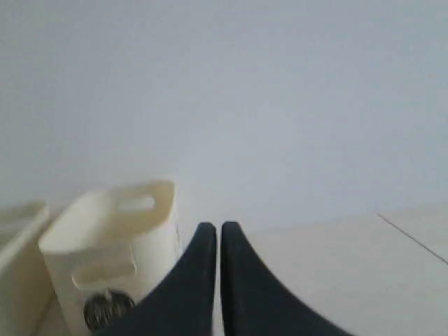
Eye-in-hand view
The sideways and vertical offset from the gripper's axis to the circle bin @ (113, 245) is 0.133 m left and 0.186 m down.
In the gripper's forward direction, the gap from the tips to the circle bin @ (113, 245) measures 0.264 m.
